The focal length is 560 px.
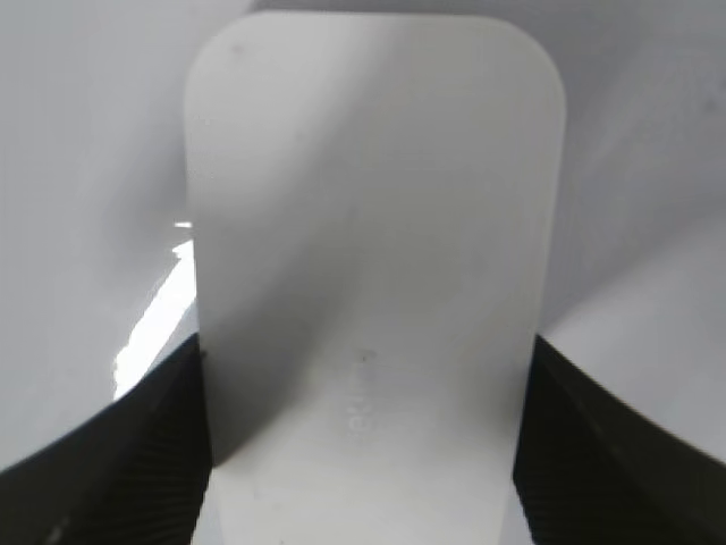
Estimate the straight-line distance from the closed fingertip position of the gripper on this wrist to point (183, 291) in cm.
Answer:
5.5

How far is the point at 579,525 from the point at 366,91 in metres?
0.071

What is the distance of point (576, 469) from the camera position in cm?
8.1

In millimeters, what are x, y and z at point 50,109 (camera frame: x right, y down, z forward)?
(-72, -33, 128)

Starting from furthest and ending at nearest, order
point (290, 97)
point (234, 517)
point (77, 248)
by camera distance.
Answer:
point (77, 248), point (234, 517), point (290, 97)

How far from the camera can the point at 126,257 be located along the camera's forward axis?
14.3 centimetres

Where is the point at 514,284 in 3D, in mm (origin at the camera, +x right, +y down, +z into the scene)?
(26, 6, 96)

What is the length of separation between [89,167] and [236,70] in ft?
0.222

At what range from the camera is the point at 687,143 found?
13.3 cm

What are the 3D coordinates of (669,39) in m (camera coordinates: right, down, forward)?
(0.067, -0.047, 0.124)

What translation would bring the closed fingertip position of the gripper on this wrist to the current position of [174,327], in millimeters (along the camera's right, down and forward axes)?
(-50, -5, 29)

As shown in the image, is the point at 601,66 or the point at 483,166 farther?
the point at 601,66

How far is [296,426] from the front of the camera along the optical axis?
10.6 cm

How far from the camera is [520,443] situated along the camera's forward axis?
0.349 feet

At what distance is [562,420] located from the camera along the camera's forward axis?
0.087 m

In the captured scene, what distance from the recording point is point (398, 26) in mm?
82

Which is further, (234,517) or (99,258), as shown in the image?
(99,258)

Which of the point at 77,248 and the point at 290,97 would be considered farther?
the point at 77,248

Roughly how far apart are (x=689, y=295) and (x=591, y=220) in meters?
0.036

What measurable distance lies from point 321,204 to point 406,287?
0.067 feet

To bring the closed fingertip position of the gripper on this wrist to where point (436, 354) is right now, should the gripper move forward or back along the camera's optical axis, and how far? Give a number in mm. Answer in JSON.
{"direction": "back", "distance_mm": 21}

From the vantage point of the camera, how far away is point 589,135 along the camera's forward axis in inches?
5.20

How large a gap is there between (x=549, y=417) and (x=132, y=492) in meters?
0.064

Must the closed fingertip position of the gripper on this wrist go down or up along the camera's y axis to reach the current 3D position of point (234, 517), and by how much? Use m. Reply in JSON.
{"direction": "down", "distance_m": 0.029}

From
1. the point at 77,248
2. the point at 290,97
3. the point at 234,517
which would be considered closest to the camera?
the point at 290,97

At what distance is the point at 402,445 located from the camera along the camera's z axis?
0.107 meters

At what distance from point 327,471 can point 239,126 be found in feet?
0.223
